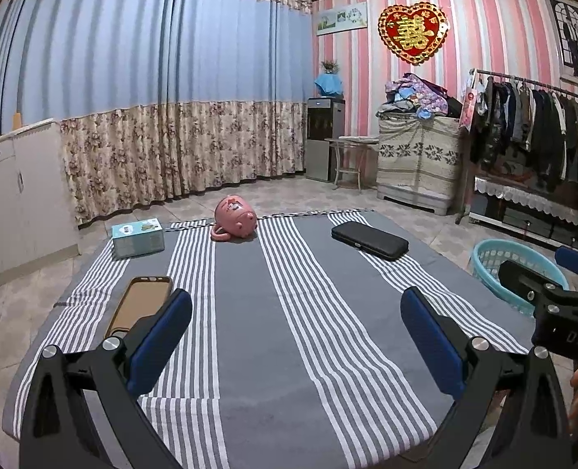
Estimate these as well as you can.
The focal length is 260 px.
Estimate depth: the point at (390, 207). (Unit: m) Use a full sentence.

The camera sees the point at (390, 207) at a depth of 2.163 m.

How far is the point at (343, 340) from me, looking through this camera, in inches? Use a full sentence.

The range from the camera to the point at (343, 340) is 10.8 in.

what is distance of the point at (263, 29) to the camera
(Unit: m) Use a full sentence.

The point at (263, 29) lies at roughly 2.217 m from the camera.

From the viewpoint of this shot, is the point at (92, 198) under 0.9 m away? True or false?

False.

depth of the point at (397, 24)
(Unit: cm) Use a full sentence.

The depth of the point at (397, 24) is 189.7 cm.

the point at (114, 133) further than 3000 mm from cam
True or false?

False.

